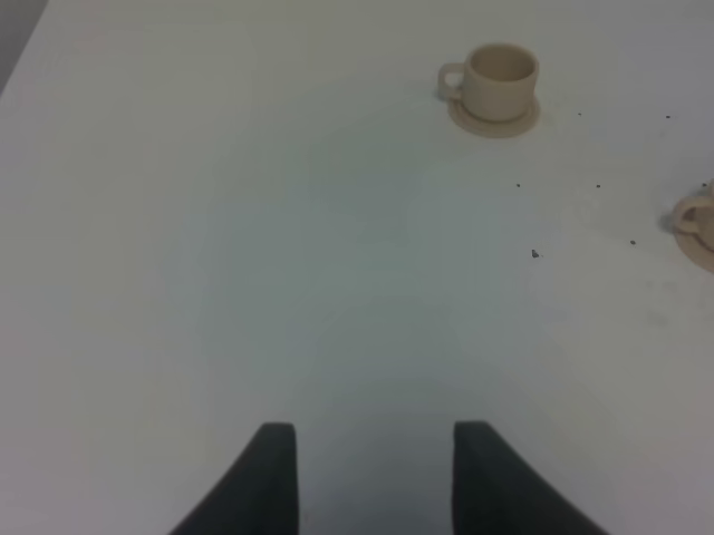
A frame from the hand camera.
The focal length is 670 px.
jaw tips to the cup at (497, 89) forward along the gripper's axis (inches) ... 16.8
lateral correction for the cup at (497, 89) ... right
